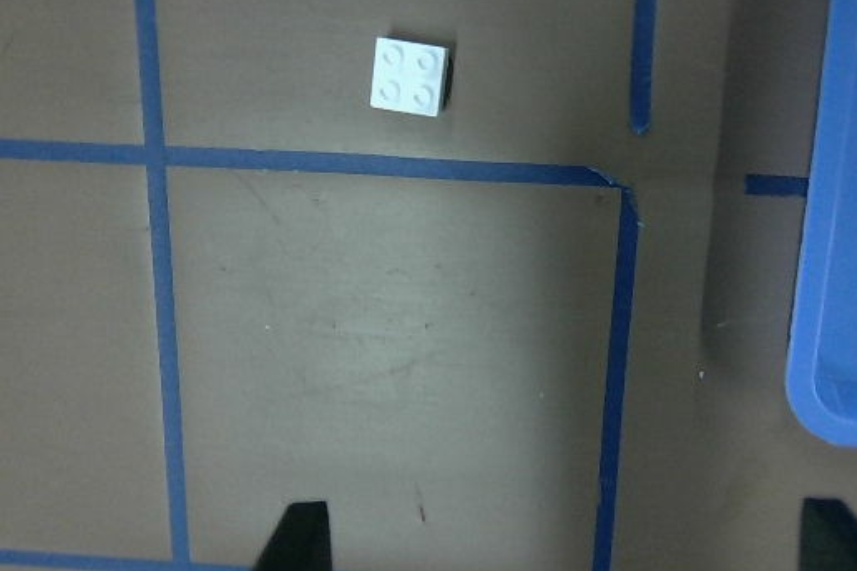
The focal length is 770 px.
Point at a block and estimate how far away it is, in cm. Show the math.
Location: (411, 70)
Opposite edges: (374, 73), (445, 81)
Size in pixels = sqrt((445 - 374)^2 + (81 - 73)^2) = 71 px
Physical size ≈ 3.5 cm
Distance = focal length * physical size / size in pixels = 770 * 3.5 / 71 = 38.0 cm
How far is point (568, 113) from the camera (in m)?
0.382
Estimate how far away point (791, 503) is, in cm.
42.7
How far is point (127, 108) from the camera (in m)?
0.388
